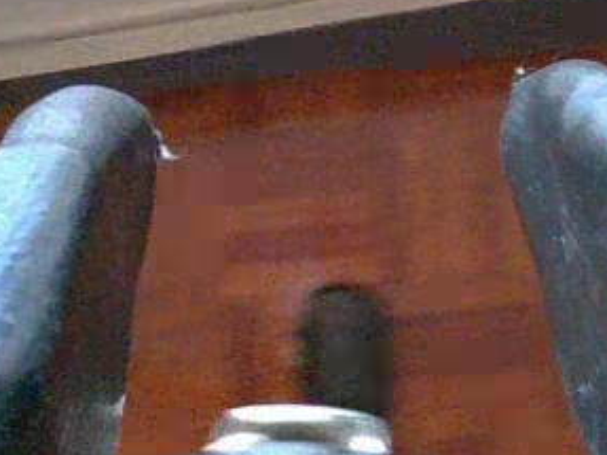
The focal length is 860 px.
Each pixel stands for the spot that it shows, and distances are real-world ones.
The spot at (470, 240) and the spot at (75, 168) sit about 24.4 inches from each other.
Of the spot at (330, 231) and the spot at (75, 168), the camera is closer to the spot at (75, 168).
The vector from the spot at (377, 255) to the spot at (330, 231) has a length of 1.6 inches.
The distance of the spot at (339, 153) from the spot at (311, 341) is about 6.0 inches.
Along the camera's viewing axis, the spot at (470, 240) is 26.5 inches out.
